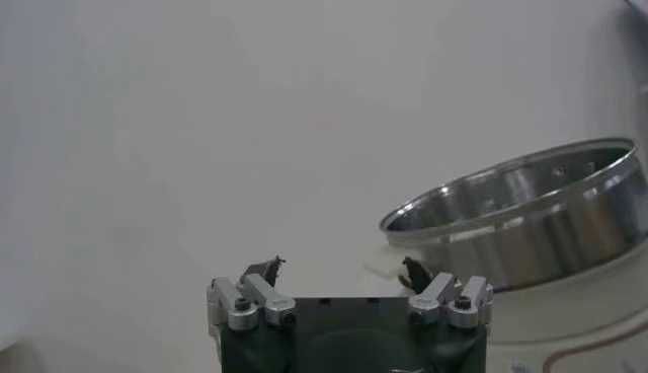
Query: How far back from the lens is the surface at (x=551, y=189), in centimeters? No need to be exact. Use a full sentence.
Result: The surface at (x=551, y=189) lies at roughly 46 centimeters from the camera.
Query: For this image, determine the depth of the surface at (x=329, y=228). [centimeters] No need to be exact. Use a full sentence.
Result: The z-distance from the camera to the surface at (x=329, y=228) is 72 centimeters.
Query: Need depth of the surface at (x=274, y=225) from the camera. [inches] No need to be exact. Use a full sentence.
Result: The range from the camera to the surface at (x=274, y=225) is 27 inches.
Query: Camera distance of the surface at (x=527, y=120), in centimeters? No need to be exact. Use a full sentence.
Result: In camera coordinates, the surface at (x=527, y=120) has a depth of 85 centimeters.
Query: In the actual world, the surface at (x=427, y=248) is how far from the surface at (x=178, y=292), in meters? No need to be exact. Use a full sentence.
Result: In the real scene, the surface at (x=427, y=248) and the surface at (x=178, y=292) are separated by 0.55 meters, point to point.
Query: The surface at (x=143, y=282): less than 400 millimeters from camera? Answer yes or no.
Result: no
